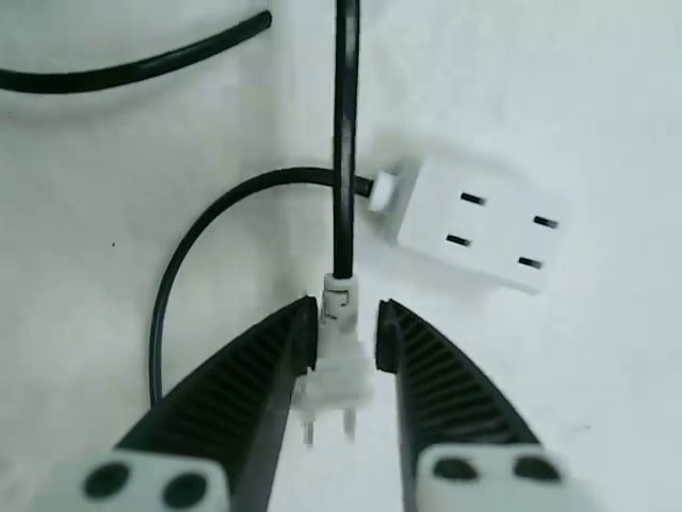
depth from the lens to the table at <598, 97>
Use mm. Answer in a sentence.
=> Looking through the camera, the table at <598, 97> is about 148 mm away.
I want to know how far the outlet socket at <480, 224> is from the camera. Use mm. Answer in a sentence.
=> Measured from the camera, the outlet socket at <480, 224> is 133 mm away.
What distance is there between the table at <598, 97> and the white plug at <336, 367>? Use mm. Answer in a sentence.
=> The 3D distance between the table at <598, 97> and the white plug at <336, 367> comes to 114 mm.
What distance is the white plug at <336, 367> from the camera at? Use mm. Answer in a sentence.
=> Relative to the camera, the white plug at <336, 367> sits at a depth of 130 mm.
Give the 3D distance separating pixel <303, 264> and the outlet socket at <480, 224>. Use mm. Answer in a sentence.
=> Going straight from pixel <303, 264> to the outlet socket at <480, 224> covers 54 mm.
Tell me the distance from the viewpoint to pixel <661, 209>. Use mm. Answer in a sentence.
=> Pixel <661, 209> appears at a camera distance of 158 mm.
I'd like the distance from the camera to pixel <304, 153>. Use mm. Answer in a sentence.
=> The camera's distance to pixel <304, 153> comes out to 142 mm.
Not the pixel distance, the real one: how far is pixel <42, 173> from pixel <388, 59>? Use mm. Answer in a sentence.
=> The 3D distance between pixel <42, 173> and pixel <388, 59> comes to 103 mm.
